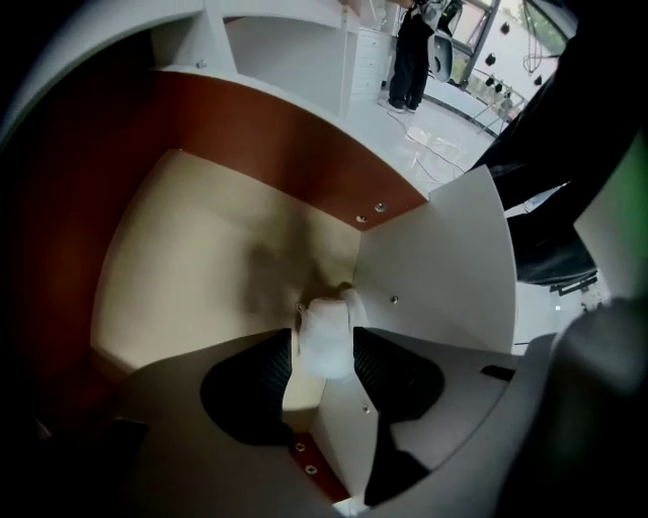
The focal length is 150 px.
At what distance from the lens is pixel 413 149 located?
2.238 ft

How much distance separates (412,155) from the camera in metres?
0.702

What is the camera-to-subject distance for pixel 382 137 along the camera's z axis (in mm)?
677

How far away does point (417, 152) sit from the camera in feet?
2.257

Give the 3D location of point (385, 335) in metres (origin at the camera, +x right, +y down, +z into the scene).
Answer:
(0.034, 0.043, 0.076)

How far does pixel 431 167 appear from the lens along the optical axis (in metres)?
0.675

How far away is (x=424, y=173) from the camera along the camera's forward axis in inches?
26.30

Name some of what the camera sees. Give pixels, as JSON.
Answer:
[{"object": "white panel", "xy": [435, 254]}, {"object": "open drawer", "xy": [183, 254]}]

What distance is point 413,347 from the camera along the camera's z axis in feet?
0.197

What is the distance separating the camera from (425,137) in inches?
23.96

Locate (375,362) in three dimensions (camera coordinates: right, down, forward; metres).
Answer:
(0.027, 0.056, 0.070)
